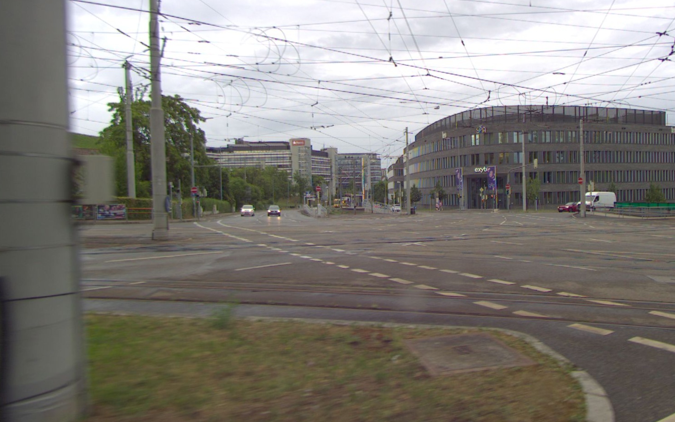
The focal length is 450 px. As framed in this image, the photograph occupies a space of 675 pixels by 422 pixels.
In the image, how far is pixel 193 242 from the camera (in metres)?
14.7

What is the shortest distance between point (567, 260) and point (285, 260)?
22.7 ft

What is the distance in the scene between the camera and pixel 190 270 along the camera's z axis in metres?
9.25

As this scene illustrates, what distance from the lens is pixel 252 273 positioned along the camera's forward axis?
28.7 feet

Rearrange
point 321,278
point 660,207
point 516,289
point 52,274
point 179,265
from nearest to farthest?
point 516,289 < point 321,278 < point 52,274 < point 179,265 < point 660,207

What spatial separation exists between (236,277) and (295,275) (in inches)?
42.9

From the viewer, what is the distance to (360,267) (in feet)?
31.2

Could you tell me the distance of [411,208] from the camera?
57.0 metres

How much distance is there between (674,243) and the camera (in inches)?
551

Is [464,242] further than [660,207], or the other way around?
[660,207]

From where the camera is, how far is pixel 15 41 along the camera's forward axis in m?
2.54

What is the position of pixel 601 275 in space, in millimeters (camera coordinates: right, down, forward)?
(5219, 1218, 8545)

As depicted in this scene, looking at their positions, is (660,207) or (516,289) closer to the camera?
(516,289)

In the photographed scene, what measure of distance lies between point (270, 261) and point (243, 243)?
4143 mm

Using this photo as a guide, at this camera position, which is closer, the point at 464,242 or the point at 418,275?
the point at 418,275

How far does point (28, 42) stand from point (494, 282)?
7160 millimetres

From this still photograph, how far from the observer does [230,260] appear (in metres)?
10.7

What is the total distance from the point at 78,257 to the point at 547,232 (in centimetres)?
1907

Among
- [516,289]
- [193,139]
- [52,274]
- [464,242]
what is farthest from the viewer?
[193,139]

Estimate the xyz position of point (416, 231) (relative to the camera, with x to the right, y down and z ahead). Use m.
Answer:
(3.46, 0.83, 19.37)

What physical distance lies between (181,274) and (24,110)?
254 inches

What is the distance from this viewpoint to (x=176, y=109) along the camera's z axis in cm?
6512

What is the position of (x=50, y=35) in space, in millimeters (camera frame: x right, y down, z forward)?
(-1627, -962, 2683)
